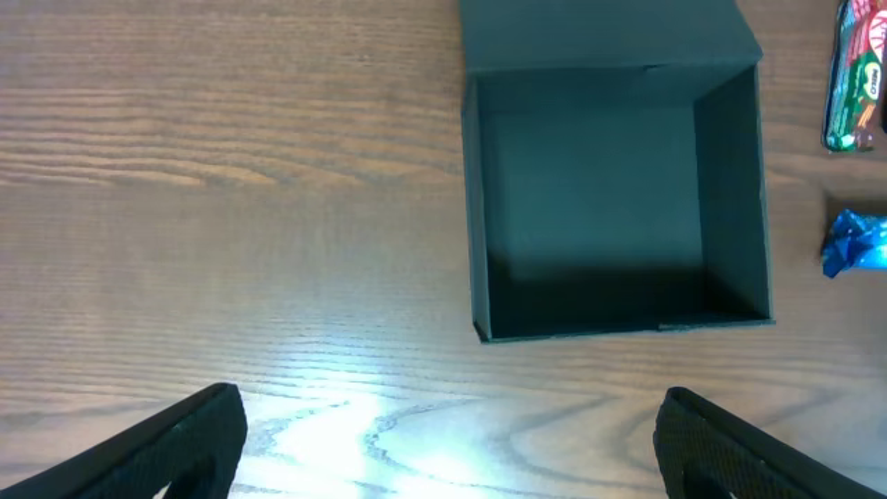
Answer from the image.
To be level with the lid located at (521, 33), the gripper must still advance 27.5 centimeters.
To face the Oreo packet located at (851, 119) head-on, the hand should translate 32.8 centimeters to the right and 0.8 centimeters up.
In the gripper's own frame, the lid located at (521, 33)'s up/down displacement from the approach line is 7.0 centimeters up.
In the pointing direction, the distance still to close between the jaws and the Oreo packet located at (851, 119) is 30.2 centimeters.
In this image, the lid located at (521, 33) sits on the gripper's right.
